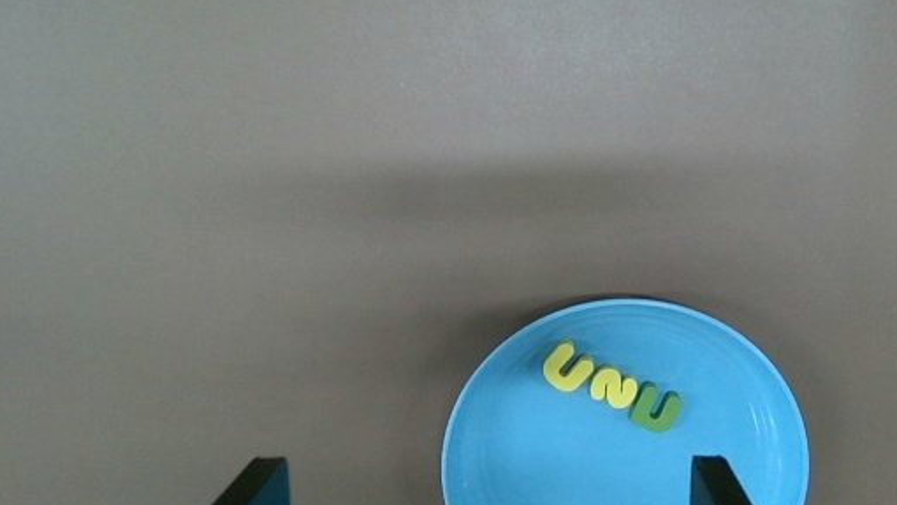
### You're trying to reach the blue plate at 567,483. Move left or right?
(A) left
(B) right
B

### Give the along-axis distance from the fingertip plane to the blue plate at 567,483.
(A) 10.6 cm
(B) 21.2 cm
B

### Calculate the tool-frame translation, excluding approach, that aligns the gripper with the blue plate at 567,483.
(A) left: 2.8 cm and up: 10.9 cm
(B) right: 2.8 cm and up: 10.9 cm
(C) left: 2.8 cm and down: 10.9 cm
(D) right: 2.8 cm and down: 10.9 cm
D

